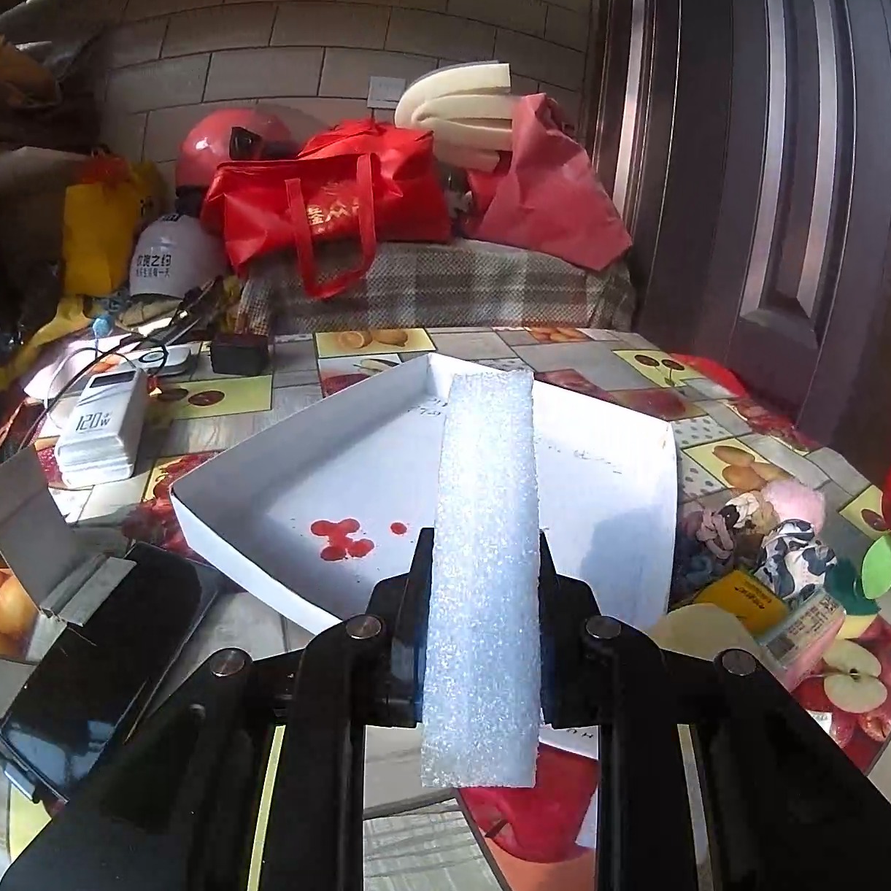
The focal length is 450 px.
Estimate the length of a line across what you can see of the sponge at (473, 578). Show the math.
Actual size: about 2.0 cm
Edges: (432, 577), (537, 581)
Size in the image = sqrt((537 - 432)^2 + (581 - 577)^2) = 105 px
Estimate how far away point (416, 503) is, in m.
0.293
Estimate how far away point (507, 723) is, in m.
0.062
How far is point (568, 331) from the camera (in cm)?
71.2
